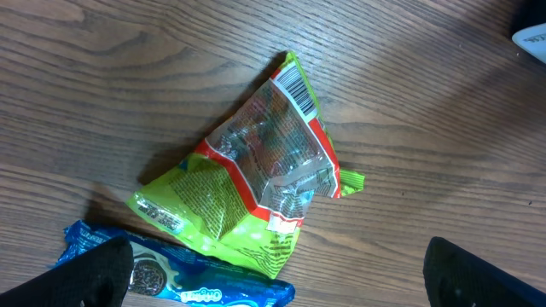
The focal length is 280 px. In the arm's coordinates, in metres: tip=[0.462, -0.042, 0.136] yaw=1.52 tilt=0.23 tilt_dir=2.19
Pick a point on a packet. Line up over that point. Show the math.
Packet: pixel (228, 201)
Spot straight below the gripper: (245, 155)
Offset right in the picture ≈ -0.014 m
Offset up in the picture ≈ -0.034 m
Picture right, in the arm's axes = (cos(yaw), sin(yaw)) = (cos(1.52), sin(1.52)) = (0.051, 0.999)
Picture up, in the arm's axes = (-sin(yaw), cos(yaw)) = (-0.999, 0.051)
Move = offset right × picture right + offset up × picture up = -0.014 × (0.051, 0.999) + (-0.034) × (-0.999, 0.051) = (0.033, -0.016) m
Goal = tip + move = (0.462, -0.042) + (0.033, -0.016) = (0.495, -0.058) m
Length of the move = √(0.033² + (-0.016)²) = 0.037 m
Lined up already (within 0.02 m)? 0.037 ≥ 0.02, so no
